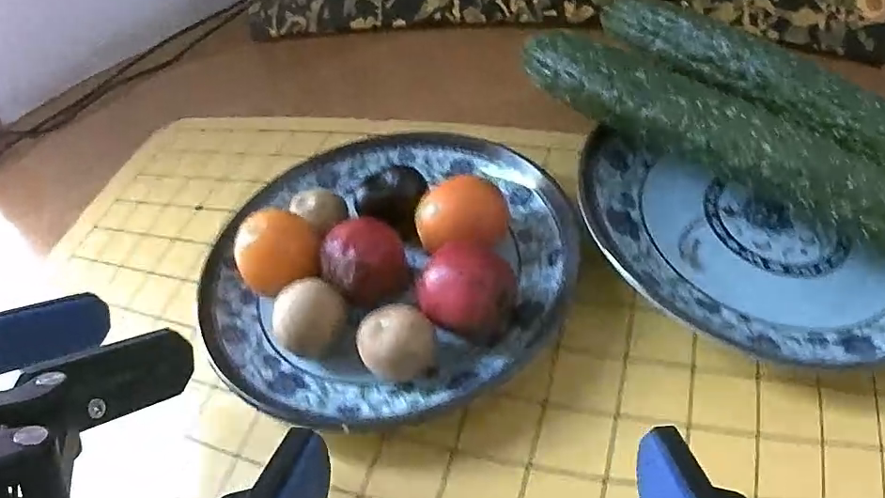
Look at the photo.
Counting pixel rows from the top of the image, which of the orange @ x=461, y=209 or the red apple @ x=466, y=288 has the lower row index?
the orange
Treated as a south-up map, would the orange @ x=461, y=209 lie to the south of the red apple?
yes
